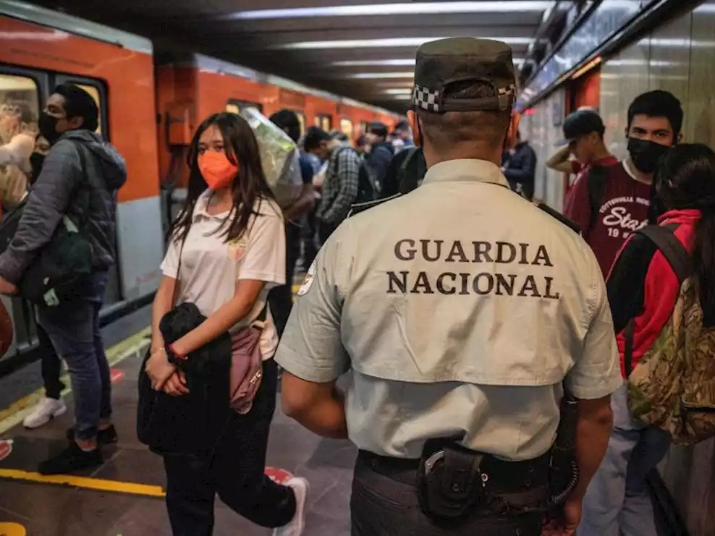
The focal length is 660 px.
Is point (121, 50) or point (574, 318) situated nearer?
point (574, 318)

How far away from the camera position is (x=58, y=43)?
518 cm

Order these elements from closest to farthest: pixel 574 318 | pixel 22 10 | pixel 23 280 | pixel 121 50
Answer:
pixel 574 318 < pixel 23 280 < pixel 22 10 < pixel 121 50

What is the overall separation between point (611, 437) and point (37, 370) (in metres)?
4.21

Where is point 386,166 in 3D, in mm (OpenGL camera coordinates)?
(270, 946, -6132)

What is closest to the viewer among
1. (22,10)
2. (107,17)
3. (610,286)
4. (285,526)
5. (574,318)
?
(574,318)

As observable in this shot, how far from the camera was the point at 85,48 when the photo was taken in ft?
18.1

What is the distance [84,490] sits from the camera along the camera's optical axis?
3297 millimetres

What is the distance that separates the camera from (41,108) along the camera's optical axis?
16.8 ft

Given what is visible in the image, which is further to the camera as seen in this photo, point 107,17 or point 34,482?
point 107,17

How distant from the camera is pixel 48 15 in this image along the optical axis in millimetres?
5069

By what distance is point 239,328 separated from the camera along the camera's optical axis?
228 centimetres

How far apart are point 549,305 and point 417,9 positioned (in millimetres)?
5830

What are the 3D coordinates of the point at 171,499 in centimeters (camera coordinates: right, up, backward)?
(-63, -79, -229)

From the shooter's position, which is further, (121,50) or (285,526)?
(121,50)

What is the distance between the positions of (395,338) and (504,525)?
1.52ft

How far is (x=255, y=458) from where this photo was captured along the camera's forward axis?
237 centimetres

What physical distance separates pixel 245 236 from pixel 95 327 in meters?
1.61

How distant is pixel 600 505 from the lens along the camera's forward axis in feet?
7.70

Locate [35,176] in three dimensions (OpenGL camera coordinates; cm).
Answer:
(-178, 51, -375)

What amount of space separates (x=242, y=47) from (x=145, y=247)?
3553 millimetres

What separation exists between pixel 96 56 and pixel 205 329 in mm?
4353

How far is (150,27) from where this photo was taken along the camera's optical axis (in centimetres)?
768
